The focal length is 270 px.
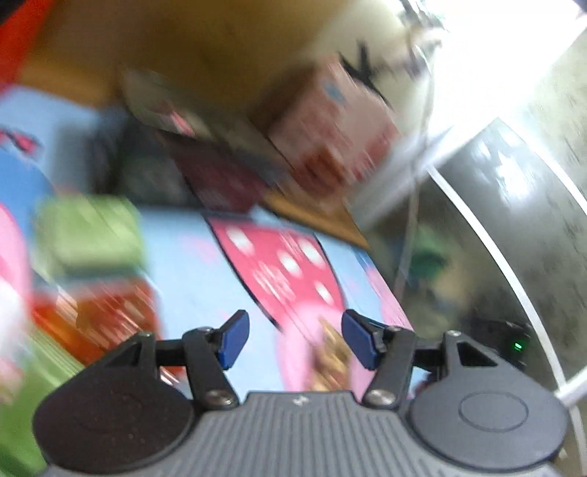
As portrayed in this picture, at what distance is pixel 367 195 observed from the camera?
0.717 metres

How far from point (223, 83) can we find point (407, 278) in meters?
0.593

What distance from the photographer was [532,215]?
460 millimetres

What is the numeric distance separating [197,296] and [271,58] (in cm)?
33.9

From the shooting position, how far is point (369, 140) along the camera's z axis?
440 mm

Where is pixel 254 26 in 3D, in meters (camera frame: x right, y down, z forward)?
(-0.061, -0.300, 0.267)

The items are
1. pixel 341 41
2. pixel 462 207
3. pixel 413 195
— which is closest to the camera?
pixel 341 41

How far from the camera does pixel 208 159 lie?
217 millimetres

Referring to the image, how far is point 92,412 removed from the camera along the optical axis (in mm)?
43

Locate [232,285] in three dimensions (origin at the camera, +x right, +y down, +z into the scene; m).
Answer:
(-0.061, 0.030, 0.237)

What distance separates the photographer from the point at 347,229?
1.825 feet

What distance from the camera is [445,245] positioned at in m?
0.603

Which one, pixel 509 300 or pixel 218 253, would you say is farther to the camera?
pixel 509 300

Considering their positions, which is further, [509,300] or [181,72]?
[509,300]

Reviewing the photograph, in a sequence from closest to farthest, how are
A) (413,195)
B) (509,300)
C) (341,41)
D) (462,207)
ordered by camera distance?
(341,41), (509,300), (462,207), (413,195)

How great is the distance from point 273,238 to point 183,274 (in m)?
0.154

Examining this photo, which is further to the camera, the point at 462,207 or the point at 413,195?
the point at 413,195

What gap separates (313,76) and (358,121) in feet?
0.350

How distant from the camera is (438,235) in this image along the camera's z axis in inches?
24.27

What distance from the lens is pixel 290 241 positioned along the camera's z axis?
36.9 cm

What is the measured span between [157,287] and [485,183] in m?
0.690

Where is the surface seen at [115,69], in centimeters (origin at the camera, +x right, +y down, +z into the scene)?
(-24.2, -23.8, 23.4)

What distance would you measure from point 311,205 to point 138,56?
374mm
